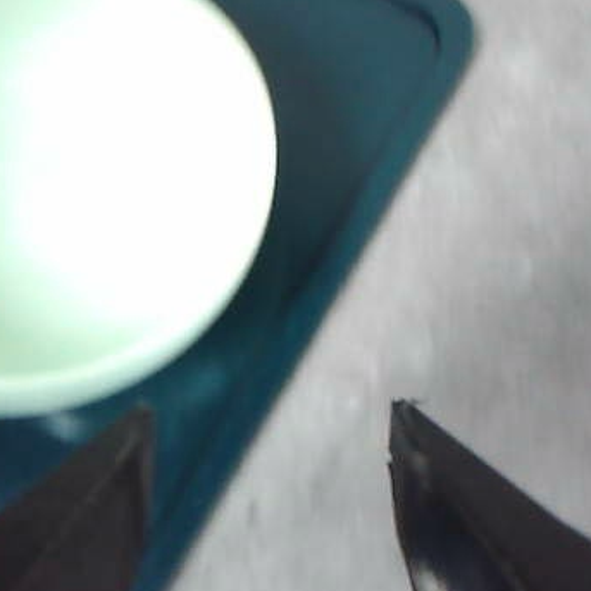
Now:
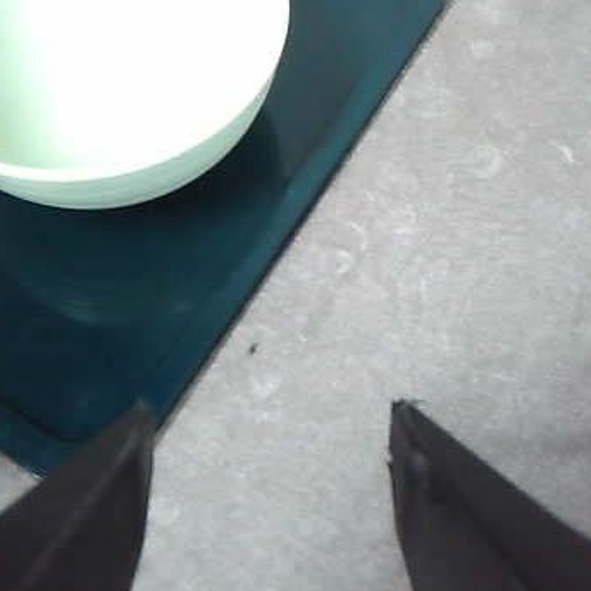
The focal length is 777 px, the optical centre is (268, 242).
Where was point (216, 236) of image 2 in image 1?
[206, 380]
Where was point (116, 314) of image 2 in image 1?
hidden
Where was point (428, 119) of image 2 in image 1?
[448, 217]
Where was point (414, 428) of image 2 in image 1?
on the gripper
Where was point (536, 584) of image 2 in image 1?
on the gripper
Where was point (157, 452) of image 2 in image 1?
out of view
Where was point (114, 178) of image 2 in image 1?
[77, 381]
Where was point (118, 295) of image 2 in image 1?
hidden
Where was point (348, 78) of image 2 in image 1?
[355, 168]
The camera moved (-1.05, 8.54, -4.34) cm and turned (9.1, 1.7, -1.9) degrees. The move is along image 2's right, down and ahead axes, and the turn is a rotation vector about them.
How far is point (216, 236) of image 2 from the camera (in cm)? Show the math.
In image 1: (206, 380)
Lens distortion: small
Without the rotation = (206, 380) rotated by (-9.1, -1.7, 1.9) degrees = (173, 510)
Shift in y = 510 - 236 = 274 px
Pixels from centre = 510 - 242 = 268 px
Depth = (focal length * move down - pixels from centre * move ahead) / shift = (777 * 8.54 - 268 * (-4.34)) / 274 = (6635.58 - (-1163.12)) / 274 = 7798.7 / 274 = 28.5 cm
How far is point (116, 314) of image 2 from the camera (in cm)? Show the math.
In image 1: hidden, so can't triangulate
Depth: about 27.1 cm
